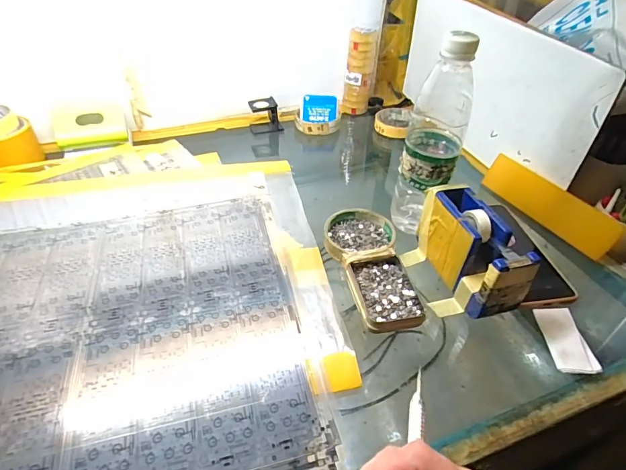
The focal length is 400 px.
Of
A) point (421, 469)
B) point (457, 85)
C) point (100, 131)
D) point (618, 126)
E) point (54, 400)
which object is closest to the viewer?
point (421, 469)

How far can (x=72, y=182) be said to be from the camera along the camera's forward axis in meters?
0.56

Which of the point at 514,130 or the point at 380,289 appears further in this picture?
the point at 514,130

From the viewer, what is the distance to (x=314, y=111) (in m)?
0.71

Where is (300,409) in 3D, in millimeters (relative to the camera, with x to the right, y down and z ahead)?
(-10, 140, 319)

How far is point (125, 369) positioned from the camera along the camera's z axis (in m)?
0.34

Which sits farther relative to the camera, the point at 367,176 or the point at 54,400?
the point at 367,176

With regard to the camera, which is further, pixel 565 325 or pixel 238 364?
pixel 565 325

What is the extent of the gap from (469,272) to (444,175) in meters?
0.11

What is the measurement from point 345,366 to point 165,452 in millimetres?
154

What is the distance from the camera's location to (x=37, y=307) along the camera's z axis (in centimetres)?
38.6

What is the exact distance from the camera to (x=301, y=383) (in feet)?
1.10

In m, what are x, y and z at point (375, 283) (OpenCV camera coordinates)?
(0.067, 0.052, 0.424)

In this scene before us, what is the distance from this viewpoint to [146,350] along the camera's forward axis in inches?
13.78

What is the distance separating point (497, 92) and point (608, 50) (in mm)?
138

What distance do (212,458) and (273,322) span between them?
0.12 metres

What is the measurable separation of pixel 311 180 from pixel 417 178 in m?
0.46

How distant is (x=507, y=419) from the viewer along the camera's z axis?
330 millimetres

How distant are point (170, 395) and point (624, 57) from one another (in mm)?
606

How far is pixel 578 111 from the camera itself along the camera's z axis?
1.545 ft

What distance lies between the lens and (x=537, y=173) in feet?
1.80

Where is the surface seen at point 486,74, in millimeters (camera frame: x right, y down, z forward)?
(262, -242, 599)

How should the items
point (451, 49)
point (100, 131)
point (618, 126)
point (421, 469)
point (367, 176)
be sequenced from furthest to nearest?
point (367, 176) > point (100, 131) > point (618, 126) > point (451, 49) > point (421, 469)
